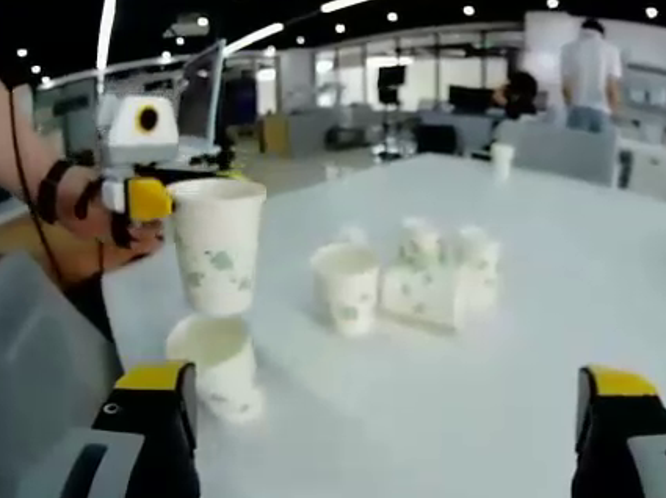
- Next: overall length of the white paper cup seen at <347, 268>.
- 9.8 centimetres.
- Guess how far the white paper cup seen at <347, 268> is from the lens.
- 33.5 centimetres.
- How wide do my fingers need to spread to hold the white paper cup seen at <347, 268>?
- 6.0 centimetres.
